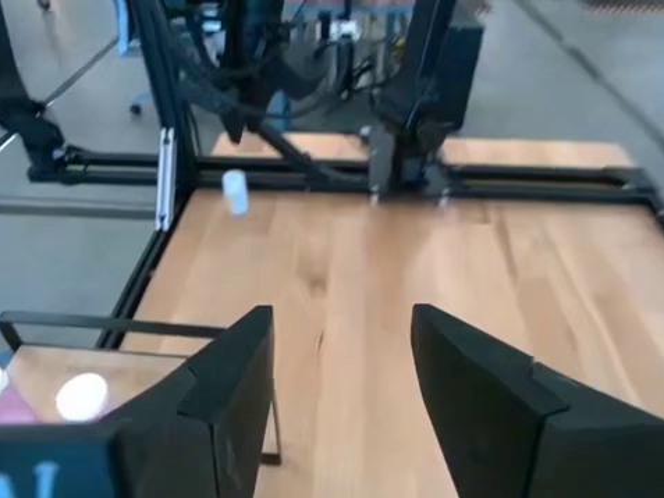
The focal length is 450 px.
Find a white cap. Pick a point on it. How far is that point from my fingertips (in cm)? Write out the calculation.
Where the fingertips would meet: pixel (351, 322), depth ≈ 10.9 cm
White cap: pixel (82, 395), depth ≈ 25.4 cm
Forward = object depth - fingertip depth = 25.4 - 10.9 = 14.5 cm
Right of the fingertips ≈ -13.8 cm
Down from the fingertips ≈ 6.7 cm
Total distance = √(forward² + right² + down²) = √(14.5² + (-13.8)² + 6.7²) = 21.1 cm
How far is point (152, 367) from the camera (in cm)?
33.6
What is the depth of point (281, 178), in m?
0.748
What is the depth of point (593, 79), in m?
3.088
